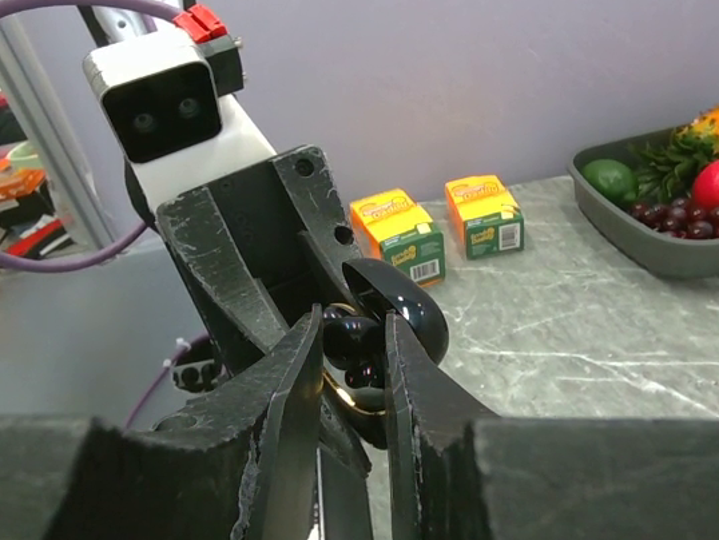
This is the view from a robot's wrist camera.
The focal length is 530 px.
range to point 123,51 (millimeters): 193
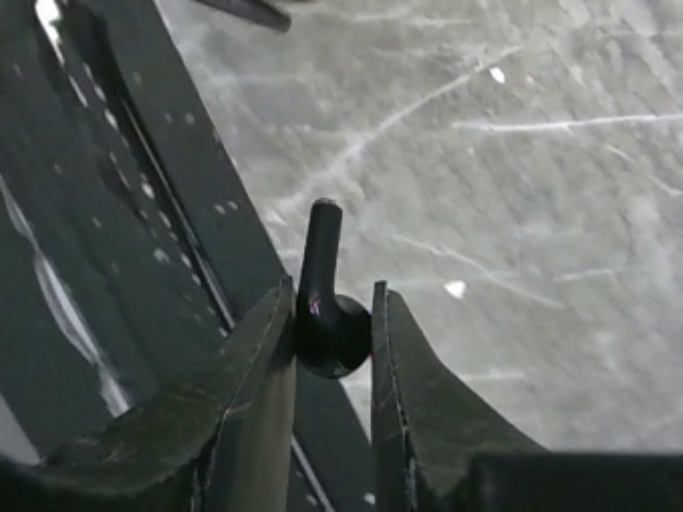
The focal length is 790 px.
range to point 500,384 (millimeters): 409
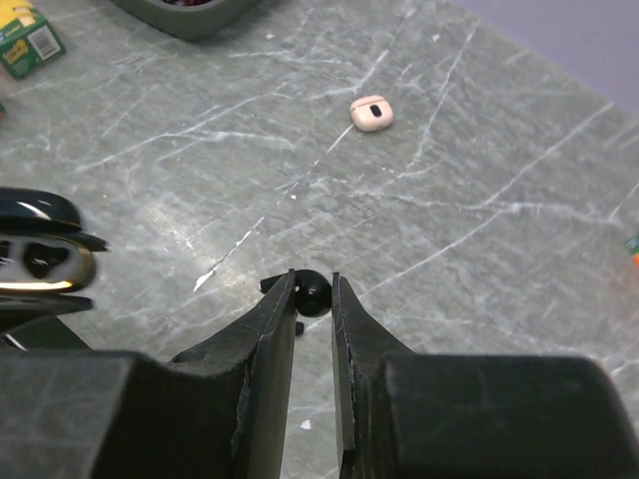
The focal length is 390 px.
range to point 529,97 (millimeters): 577
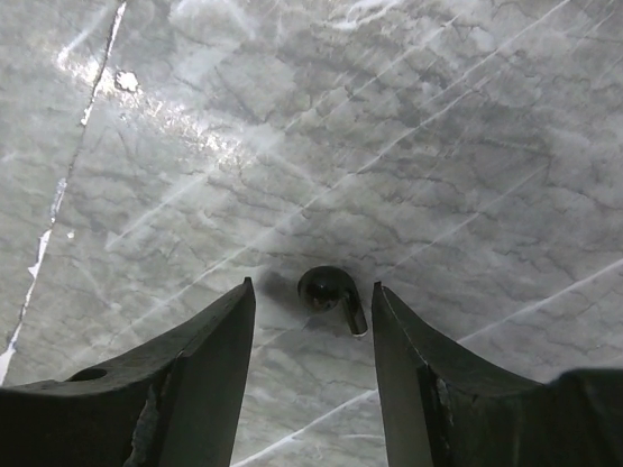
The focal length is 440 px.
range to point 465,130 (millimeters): 131
